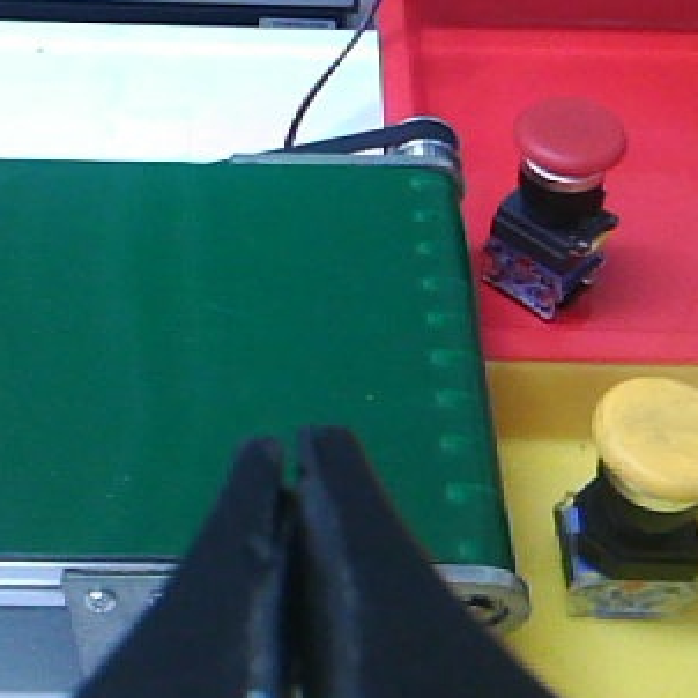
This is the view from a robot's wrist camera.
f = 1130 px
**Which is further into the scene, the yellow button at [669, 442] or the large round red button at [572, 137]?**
the large round red button

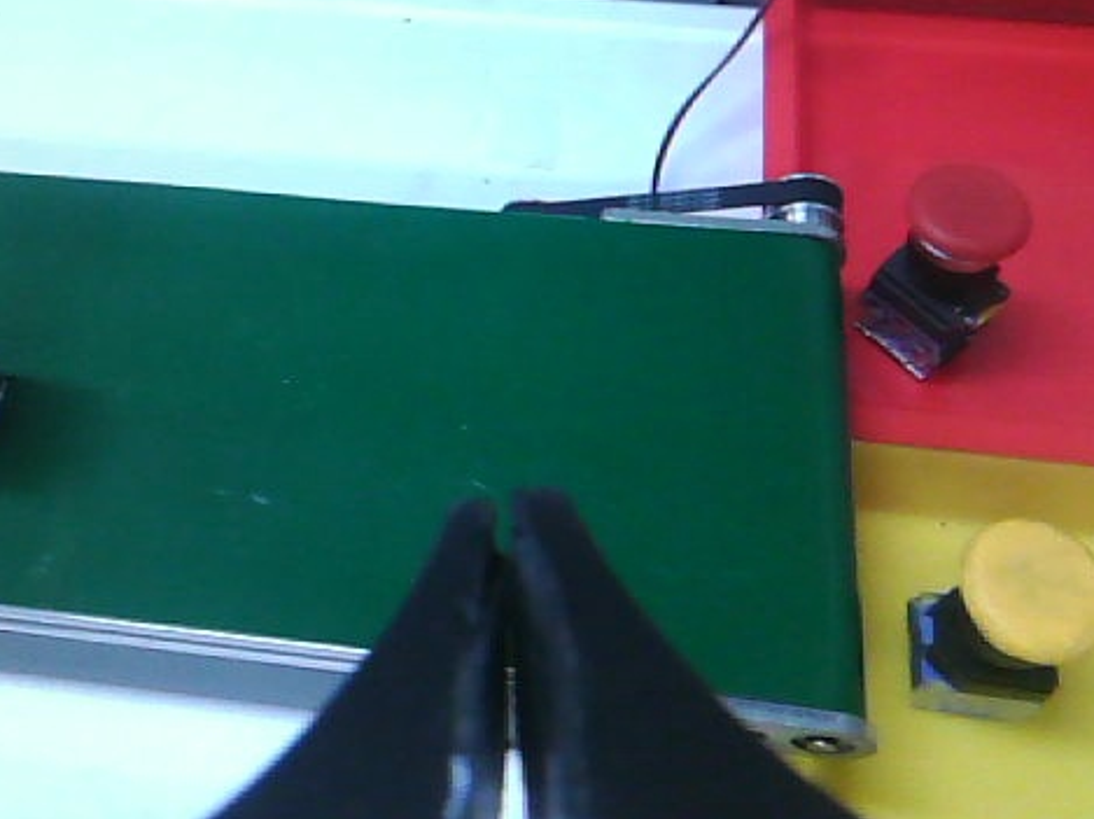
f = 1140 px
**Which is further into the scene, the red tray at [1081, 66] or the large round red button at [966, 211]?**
the red tray

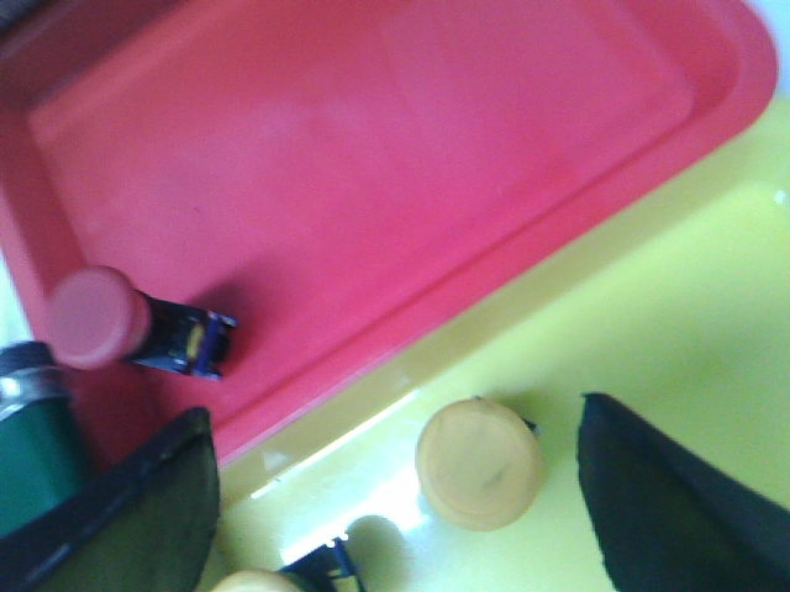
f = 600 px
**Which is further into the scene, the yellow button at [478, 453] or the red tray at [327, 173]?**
the red tray

